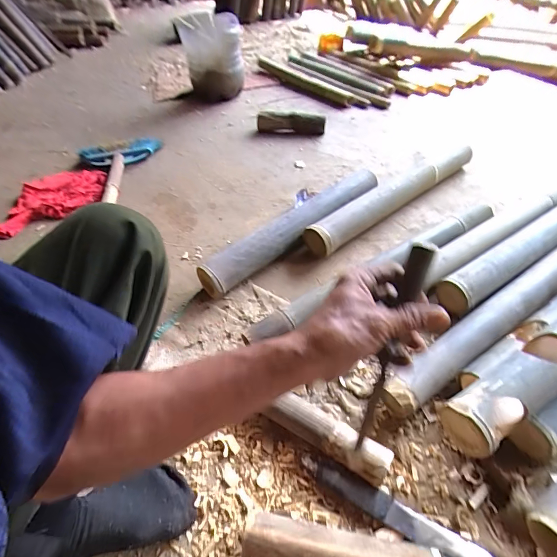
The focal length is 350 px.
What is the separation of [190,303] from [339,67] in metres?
1.152

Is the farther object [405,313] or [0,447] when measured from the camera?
[405,313]

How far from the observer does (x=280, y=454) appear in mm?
530

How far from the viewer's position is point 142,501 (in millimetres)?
475

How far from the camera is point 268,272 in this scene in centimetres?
80.7

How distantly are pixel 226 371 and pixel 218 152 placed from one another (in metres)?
1.024

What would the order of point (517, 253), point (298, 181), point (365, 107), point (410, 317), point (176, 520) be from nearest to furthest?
point (410, 317)
point (176, 520)
point (517, 253)
point (298, 181)
point (365, 107)

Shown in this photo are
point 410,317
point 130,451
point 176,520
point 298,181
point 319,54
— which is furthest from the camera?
point 319,54

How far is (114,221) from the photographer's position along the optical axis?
1.152 ft

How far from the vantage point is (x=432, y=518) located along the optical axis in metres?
0.465

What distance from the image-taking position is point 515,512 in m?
0.446

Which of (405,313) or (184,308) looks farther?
(184,308)

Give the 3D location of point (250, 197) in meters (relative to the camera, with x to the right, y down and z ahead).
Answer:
(-0.081, -0.233, 1.019)

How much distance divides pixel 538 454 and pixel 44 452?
0.584m

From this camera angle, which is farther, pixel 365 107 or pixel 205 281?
pixel 365 107

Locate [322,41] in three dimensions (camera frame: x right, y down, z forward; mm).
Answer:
(193, -1037, 1550)

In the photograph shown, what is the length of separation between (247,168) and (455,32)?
1.451 meters

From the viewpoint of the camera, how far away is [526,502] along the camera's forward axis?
0.444 m

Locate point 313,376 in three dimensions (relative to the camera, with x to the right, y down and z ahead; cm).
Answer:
(3.0, 8.4, 30.5)

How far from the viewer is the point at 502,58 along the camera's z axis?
1434 mm

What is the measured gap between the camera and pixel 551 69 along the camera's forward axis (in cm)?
159.9

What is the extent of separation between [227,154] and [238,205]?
0.275 metres

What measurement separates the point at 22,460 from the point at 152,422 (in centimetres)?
8.5
